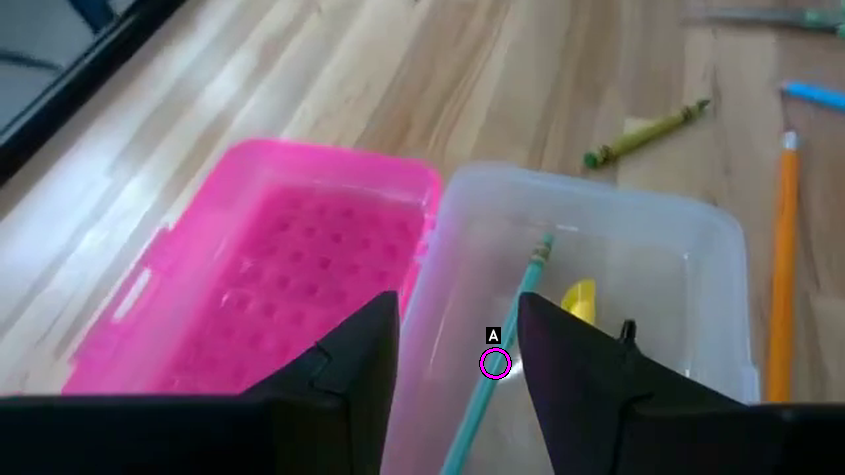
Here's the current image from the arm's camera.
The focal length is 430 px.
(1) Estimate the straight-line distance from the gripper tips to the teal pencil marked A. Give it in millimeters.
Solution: 106
